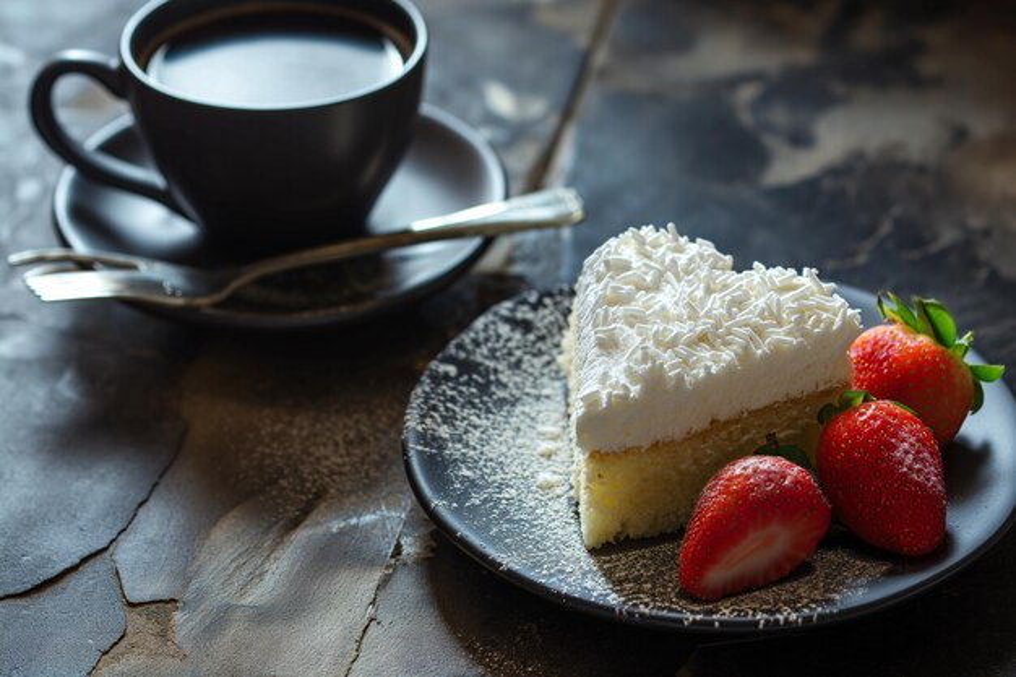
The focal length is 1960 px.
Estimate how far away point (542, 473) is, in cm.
50.8
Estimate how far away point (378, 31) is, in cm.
60.5
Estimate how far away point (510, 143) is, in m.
0.68
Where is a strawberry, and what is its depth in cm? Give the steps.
Pixel: (882, 473)
Edge pixels: (841, 396), (925, 552)
Size in the image = √((925 − 841)² + (552 − 396)²) = 177 px
Actual size ≈ 4.3 cm
Distance from the camera = focal length × actual size ÷ size in the image = 1960 × 4.3 ÷ 177 = 47.6 cm
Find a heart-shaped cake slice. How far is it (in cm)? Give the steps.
Pixel: (688, 372)
Edge pixels: (575, 489), (805, 268)
Size in the image = √((805 − 575)² + (489 − 268)²) = 319 px
Actual size ≈ 8.1 cm
Distance from the camera = focal length × actual size ÷ size in the image = 1960 × 8.1 ÷ 319 = 49.8 cm
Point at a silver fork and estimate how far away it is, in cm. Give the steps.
Pixel: (226, 281)
Edge pixels: (36, 291), (581, 208)
Size in the image = √((581 − 36)² + (291 − 208)²) = 551 px
Actual size ≈ 15.9 cm
Distance from the camera = focal length × actual size ÷ size in the image = 1960 × 15.9 ÷ 551 = 56.6 cm
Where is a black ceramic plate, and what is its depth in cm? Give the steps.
Pixel: (323, 289)
Edge pixels: (60, 237), (505, 195)
Size in the image = √((505 − 60)² + (237 − 195)²) = 447 px
Actual size ≈ 13.7 cm
Distance from the camera = focal length × actual size ÷ size in the image = 1960 × 13.7 ÷ 447 = 60.1 cm
